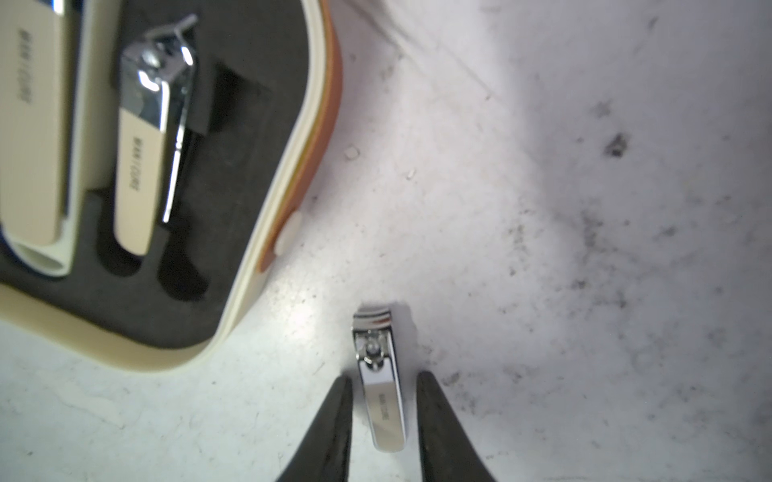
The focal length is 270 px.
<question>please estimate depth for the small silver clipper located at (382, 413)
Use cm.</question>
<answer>Around 9.3 centimetres.</answer>
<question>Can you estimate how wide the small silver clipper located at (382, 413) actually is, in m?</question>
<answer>0.012 metres</answer>
